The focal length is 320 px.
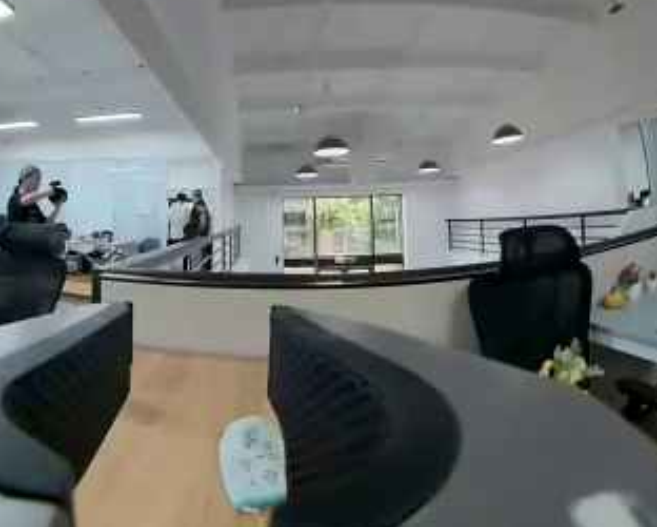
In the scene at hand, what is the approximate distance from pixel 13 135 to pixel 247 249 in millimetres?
5549

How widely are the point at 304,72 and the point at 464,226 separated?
15.784 ft

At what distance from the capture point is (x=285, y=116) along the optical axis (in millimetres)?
6066

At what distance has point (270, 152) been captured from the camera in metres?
6.734

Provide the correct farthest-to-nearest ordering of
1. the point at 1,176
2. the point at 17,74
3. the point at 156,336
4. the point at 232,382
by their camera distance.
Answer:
the point at 1,176
the point at 17,74
the point at 156,336
the point at 232,382

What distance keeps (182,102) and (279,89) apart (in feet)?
11.478

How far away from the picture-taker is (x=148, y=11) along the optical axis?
923mm

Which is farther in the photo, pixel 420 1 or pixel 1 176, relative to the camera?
pixel 1 176

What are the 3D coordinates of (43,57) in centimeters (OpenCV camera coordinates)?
(-395.7, -278.6, 261.0)

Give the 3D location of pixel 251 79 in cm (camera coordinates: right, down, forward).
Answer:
(-109.8, -297.3, 453.1)

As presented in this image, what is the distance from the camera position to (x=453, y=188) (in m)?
7.366

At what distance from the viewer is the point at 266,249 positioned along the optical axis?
22.494 feet

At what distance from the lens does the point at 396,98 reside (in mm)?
5868

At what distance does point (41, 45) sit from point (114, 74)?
1.405 metres

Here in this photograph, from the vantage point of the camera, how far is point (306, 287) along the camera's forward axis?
1140 mm

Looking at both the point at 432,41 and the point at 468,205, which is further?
the point at 468,205

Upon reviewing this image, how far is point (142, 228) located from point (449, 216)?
6.389 meters

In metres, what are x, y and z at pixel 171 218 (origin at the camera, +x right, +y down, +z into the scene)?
(-2.672, -0.688, 5.074)

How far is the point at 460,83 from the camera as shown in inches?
220.47

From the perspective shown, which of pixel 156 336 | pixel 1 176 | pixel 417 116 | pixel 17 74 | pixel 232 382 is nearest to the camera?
pixel 232 382

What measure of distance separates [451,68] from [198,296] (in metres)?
5.517

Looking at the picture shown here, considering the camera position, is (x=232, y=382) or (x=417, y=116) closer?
(x=232, y=382)

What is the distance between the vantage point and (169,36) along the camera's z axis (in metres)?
1.204
